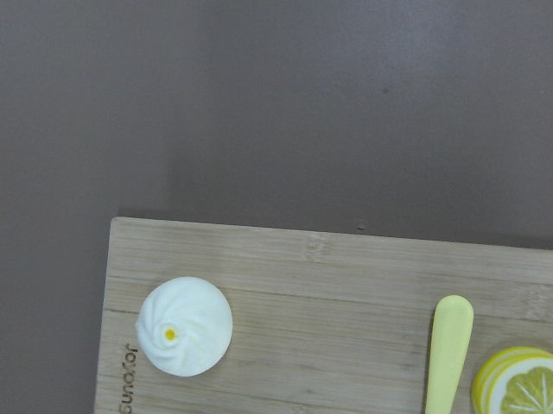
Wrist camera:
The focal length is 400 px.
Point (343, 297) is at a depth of 25 cm.
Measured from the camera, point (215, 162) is 29 cm away.
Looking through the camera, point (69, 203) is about 30 cm away.
